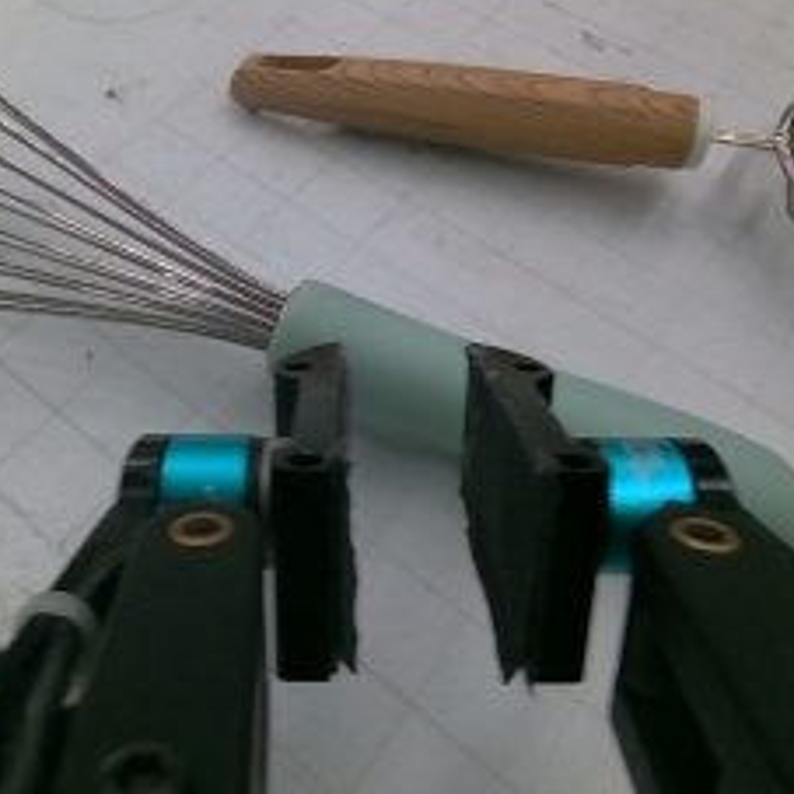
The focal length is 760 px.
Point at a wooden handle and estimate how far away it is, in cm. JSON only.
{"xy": [603, 120], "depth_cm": 18.2}
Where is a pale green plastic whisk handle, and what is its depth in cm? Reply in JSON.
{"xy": [407, 358], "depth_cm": 14.5}
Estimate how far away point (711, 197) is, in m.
0.201
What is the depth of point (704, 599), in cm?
6.1
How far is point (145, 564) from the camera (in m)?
0.066
